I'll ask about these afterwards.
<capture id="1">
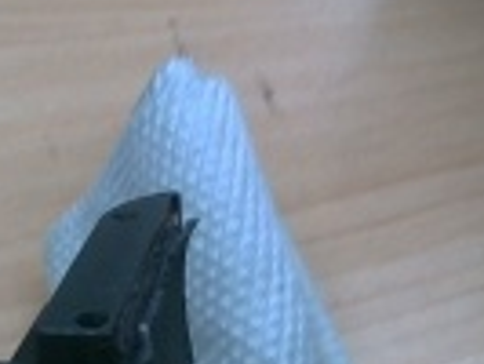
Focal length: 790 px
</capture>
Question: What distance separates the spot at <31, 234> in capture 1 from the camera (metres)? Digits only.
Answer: 0.199

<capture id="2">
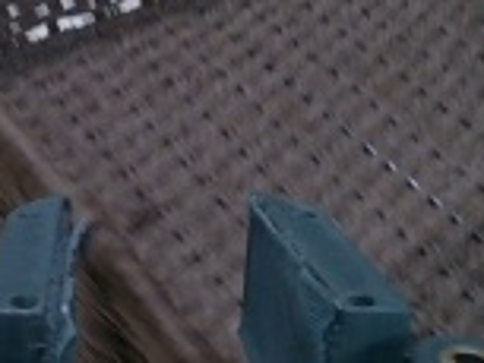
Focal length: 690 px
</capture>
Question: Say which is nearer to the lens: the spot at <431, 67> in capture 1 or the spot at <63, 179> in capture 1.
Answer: spot at <63, 179> in capture 1

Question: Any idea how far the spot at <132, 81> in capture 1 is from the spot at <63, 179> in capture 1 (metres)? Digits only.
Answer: 0.040

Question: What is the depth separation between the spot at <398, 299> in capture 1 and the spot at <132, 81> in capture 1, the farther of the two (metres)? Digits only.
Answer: 0.042

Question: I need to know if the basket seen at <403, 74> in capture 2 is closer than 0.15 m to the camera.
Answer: nope

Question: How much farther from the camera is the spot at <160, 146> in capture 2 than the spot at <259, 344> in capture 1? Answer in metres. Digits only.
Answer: 0.132

